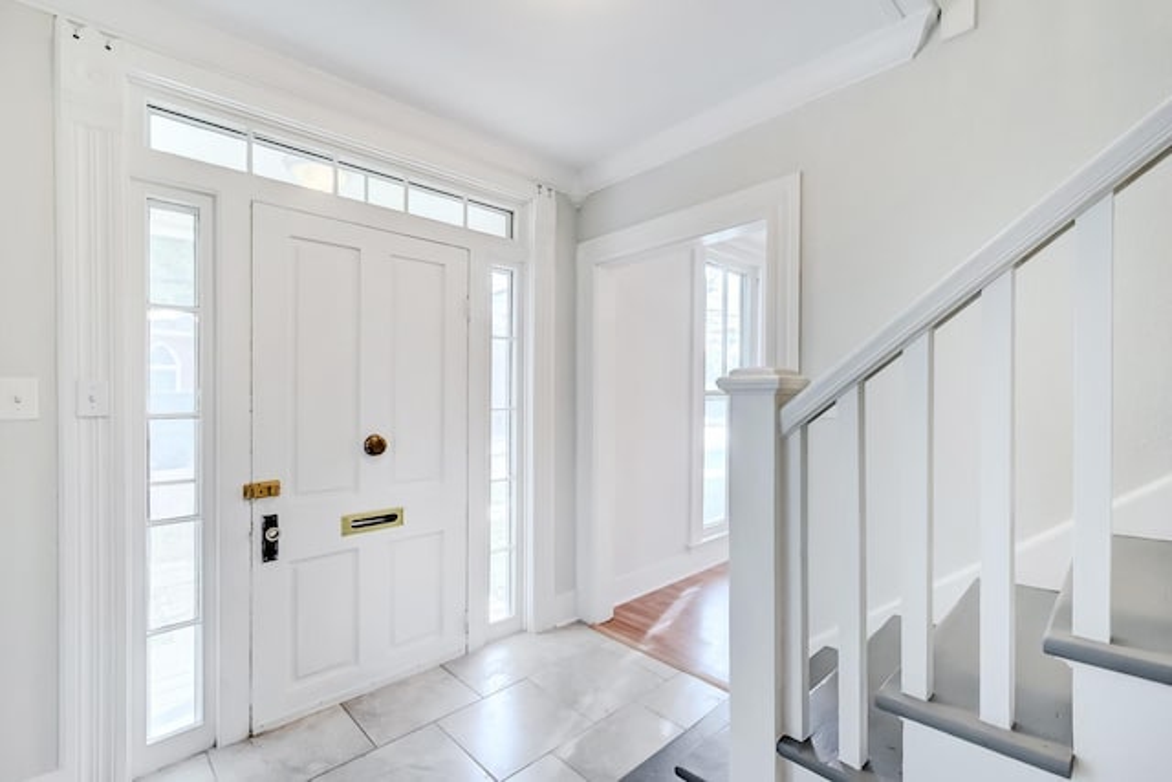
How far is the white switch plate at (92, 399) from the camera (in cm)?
163.3
